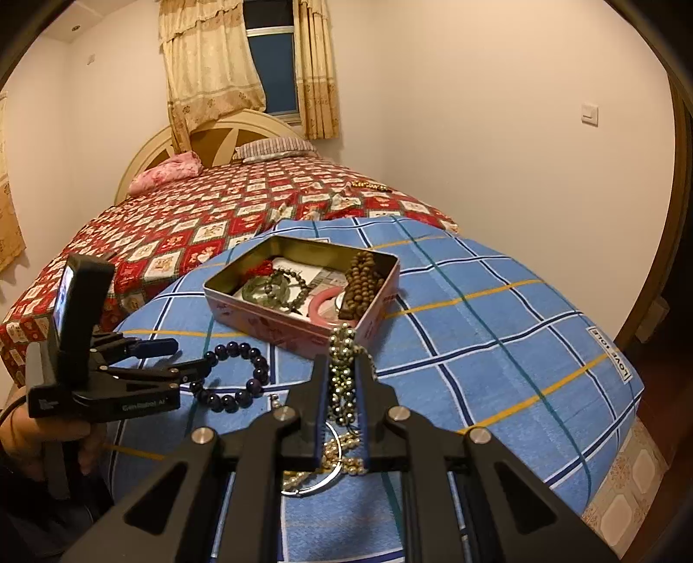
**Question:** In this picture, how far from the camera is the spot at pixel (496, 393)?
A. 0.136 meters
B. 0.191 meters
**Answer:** B.

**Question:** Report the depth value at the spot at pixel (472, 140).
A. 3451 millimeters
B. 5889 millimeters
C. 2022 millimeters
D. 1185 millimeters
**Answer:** D.

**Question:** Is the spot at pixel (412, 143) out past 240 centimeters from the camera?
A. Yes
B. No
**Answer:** B.

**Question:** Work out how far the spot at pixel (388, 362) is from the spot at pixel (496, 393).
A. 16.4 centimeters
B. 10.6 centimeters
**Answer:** B.

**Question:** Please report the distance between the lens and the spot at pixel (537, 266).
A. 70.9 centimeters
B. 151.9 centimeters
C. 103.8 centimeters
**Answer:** C.

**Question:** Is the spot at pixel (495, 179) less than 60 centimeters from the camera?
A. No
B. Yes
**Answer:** A.

